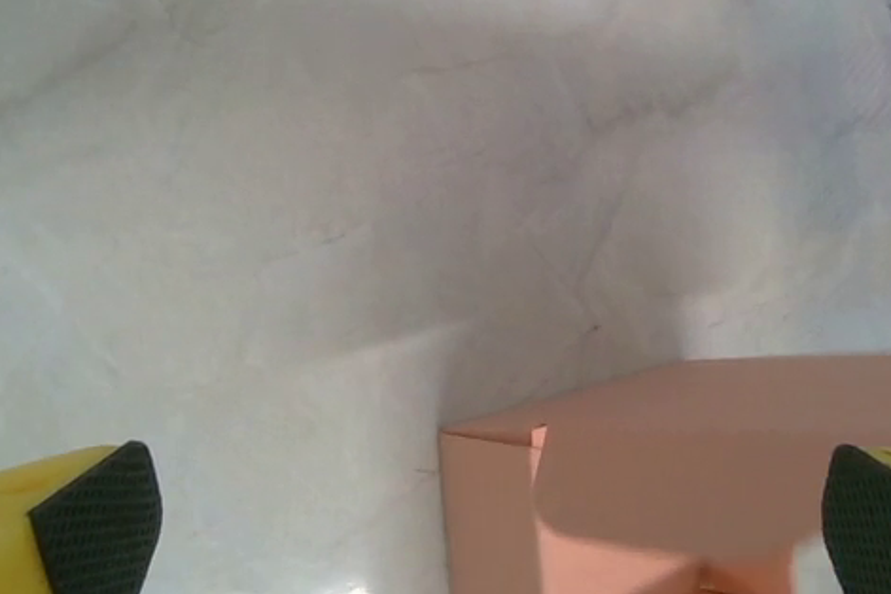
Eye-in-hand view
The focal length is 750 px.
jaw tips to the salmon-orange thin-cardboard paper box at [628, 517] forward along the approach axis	0.062 m
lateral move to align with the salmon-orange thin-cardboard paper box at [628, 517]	0.035 m right
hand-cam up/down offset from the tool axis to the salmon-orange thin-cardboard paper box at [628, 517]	0.076 m down
